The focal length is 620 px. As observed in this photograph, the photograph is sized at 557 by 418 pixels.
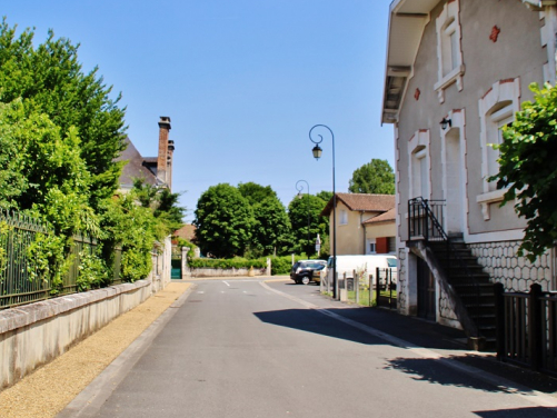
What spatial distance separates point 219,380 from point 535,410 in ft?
12.3

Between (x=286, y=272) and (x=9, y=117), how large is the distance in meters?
49.6

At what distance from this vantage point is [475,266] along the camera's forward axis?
14130mm

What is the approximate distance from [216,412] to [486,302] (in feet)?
26.5

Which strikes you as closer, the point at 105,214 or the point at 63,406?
the point at 63,406

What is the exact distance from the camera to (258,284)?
139ft

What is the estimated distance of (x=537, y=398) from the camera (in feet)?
24.3

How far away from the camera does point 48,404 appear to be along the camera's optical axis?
656cm

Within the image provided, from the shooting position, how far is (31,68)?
847 inches

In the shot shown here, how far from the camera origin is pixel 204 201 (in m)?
69.1

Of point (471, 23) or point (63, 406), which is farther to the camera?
point (471, 23)

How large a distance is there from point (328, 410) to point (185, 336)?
22.6 feet

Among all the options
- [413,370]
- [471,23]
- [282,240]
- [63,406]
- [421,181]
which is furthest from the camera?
[282,240]

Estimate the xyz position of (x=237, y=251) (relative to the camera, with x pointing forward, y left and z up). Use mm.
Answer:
(68701, 4592, -4744)

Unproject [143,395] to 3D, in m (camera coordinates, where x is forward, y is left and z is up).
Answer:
(7.23, 1.58, -2.18)

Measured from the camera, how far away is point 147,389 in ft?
24.7

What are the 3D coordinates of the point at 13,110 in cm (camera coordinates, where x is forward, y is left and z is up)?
(1458, 639, 237)

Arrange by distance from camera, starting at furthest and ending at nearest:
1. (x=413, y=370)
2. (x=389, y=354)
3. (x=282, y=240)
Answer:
(x=282, y=240) > (x=389, y=354) > (x=413, y=370)

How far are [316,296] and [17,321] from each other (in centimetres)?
2132

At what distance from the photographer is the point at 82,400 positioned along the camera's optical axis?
683cm

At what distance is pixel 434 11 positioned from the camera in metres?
16.8

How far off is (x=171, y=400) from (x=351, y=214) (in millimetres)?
44983

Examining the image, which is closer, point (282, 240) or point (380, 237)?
point (380, 237)
